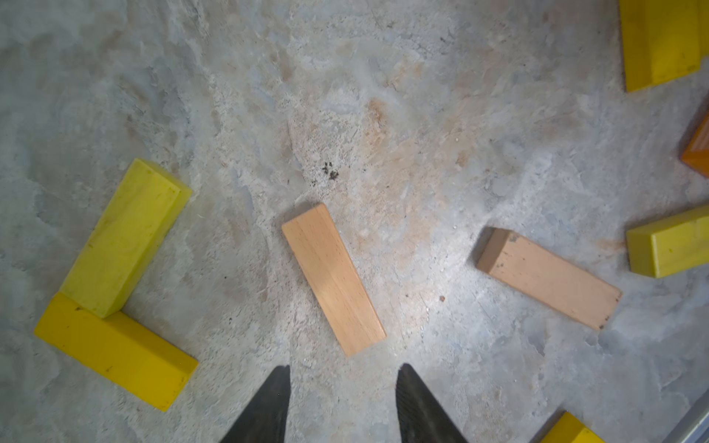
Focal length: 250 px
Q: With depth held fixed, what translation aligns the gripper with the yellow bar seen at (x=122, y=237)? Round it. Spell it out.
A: Twelve centimetres left, two centimetres up
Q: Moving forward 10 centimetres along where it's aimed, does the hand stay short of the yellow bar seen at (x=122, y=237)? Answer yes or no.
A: No
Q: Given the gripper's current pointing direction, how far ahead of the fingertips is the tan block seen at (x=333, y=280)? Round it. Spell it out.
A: Five centimetres
